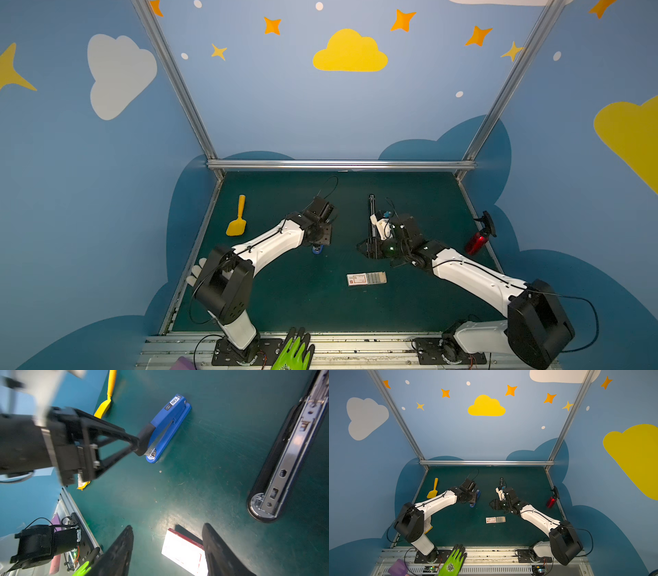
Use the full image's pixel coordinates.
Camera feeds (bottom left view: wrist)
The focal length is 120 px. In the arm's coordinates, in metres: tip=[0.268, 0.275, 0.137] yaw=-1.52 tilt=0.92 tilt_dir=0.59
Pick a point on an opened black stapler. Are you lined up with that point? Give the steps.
Opened black stapler: pixel (285, 462)
Spot straight below the gripper: (205, 515)
Error right in the picture ≈ 0.105 m
Error up in the picture ≈ 0.061 m
Picture right, in the arm's axes = (cos(yaw), sin(yaw)) = (cos(-1.52), sin(-1.52)) = (0.051, -0.999)
Picture up, in the arm's axes = (-sin(yaw), cos(yaw)) = (0.999, 0.051)
Move = error right * picture right + error up * picture up = 0.105 * (0.051, -0.999) + 0.061 * (0.999, 0.051) = (0.066, -0.102) m
New position = tip + move = (0.268, 0.275) + (0.066, -0.102) = (0.334, 0.173) m
Distance to move = sqrt(0.066^2 + (-0.102)^2) = 0.121 m
Lined up (within 0.02 m)? 0.121 >= 0.02, so no
